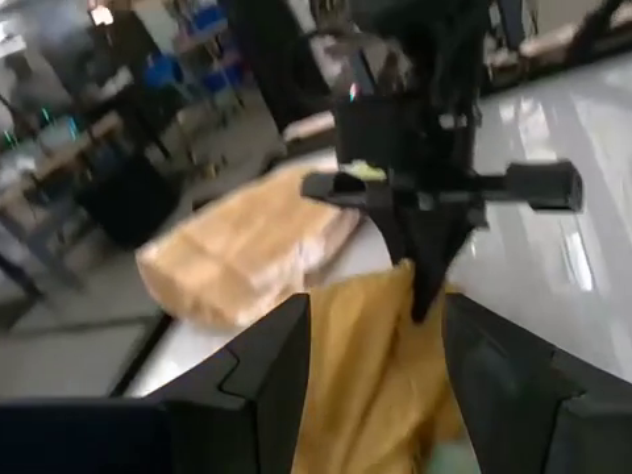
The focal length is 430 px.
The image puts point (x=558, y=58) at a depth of 0.58 m.
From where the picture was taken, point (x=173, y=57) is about 4.52 m away.
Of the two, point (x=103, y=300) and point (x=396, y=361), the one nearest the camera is point (x=396, y=361).
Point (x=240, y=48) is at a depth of 3.17 m.
